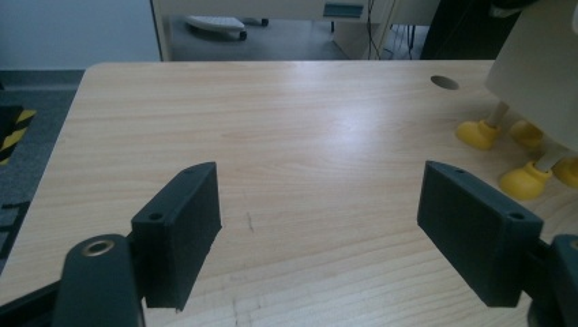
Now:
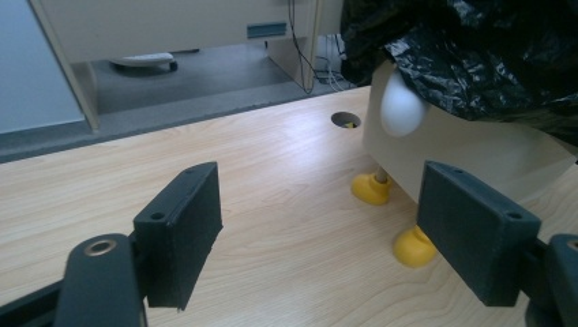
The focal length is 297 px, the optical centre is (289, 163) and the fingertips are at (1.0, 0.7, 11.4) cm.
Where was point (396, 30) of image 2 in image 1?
out of view
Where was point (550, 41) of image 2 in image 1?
out of view
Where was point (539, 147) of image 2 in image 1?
out of view
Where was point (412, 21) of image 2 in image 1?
out of view
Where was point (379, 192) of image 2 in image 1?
[487, 137]
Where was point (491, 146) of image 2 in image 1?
out of view
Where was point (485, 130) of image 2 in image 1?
out of view
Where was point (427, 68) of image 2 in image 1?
out of view
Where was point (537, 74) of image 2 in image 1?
out of view
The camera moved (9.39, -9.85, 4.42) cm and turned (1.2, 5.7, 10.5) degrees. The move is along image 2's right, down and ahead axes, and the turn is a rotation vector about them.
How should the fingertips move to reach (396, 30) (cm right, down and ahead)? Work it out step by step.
Same point in image 1: out of view, so can't triangulate
Depth ≈ 19.0 cm
Right of the camera = (x - centre x) × depth / focal length = (396 - 289) × 19.0 / 297 = 6.8 cm
Down from the camera = (y - centre y) × depth / focal length = (30 - 163) × 19.0 / 297 = -8.5 cm
Offset = (right, down, depth) - fingertips = (6.8, -8.5, 19.0) - (1.0, 0.7, 11.4) = (5.8, -9.2, 7.6) cm
Would closing now pinch that exact spot? no
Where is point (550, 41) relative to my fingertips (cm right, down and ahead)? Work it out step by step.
Same point in image 1: out of view, so can't triangulate
Depth ≈ 13.1 cm
Right of the camera = (x - centre x) × depth / focal length = (550 - 289) × 13.1 / 297 = 11.5 cm
Down from the camera = (y - centre y) × depth / focal length = (41 - 163) × 13.1 / 297 = -5.4 cm
Offset = (right, down, depth) - fingertips = (11.5, -5.4, 13.1) - (1.0, 0.7, 11.4) = (10.5, -6.1, 1.7) cm
Would closing now pinch that exact spot? no
